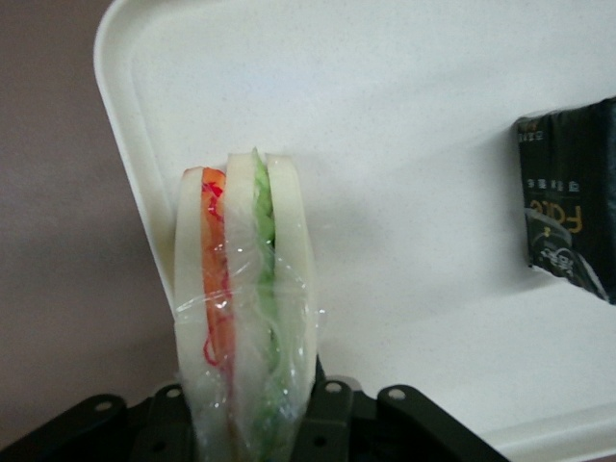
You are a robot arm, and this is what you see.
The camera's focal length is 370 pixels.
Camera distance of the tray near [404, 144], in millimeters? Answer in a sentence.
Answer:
The depth of the tray near [404, 144] is 176 mm.
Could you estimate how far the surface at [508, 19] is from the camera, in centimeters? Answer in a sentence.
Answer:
Along the camera's viewing axis, the surface at [508, 19] is 16.8 cm out.
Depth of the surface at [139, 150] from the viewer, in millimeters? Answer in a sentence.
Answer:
From where the picture was taken, the surface at [139, 150] is about 172 mm away.
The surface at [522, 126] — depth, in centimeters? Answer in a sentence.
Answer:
In this image, the depth of the surface at [522, 126] is roughly 16.4 cm.
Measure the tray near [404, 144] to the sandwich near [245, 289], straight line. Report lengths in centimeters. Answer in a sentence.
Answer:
The sandwich near [245, 289] lies at a distance from the tray near [404, 144] of about 10.6 cm.
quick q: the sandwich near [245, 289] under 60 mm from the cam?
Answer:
No.
